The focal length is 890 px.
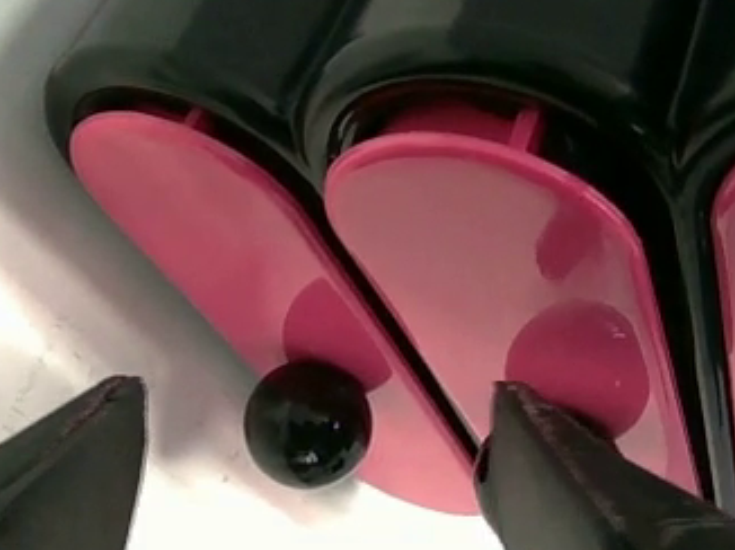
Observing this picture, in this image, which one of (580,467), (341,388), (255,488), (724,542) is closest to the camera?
(724,542)

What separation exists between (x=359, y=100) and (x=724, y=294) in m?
0.059

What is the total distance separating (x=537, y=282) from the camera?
0.138 metres

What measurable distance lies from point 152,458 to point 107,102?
9.6 centimetres

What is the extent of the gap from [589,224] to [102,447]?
0.075 metres

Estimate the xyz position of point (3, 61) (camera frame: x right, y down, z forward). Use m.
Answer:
(-0.070, -0.041, 0.170)

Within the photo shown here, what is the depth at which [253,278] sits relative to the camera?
0.600 feet

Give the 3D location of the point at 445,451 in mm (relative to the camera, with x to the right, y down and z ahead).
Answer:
(20, 45, 226)

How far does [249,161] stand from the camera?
152 mm

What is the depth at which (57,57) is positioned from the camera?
18.0cm

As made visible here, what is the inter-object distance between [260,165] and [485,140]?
4.8 centimetres

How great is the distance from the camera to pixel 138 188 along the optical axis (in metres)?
0.169

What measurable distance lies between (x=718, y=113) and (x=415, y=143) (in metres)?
0.039

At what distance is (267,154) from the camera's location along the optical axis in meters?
0.152

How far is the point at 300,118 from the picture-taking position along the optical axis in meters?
0.140

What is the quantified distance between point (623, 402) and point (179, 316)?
113 millimetres

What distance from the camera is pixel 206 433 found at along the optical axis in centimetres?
23.4

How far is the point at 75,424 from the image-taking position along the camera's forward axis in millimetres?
116

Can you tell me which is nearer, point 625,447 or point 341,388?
point 625,447

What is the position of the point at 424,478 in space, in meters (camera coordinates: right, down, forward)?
(0.016, 0.058, 0.250)

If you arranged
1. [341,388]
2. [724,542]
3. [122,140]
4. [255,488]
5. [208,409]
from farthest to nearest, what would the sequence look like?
[255,488] > [208,409] > [341,388] > [122,140] > [724,542]

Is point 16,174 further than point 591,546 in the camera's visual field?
Yes

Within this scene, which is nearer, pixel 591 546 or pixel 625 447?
pixel 591 546
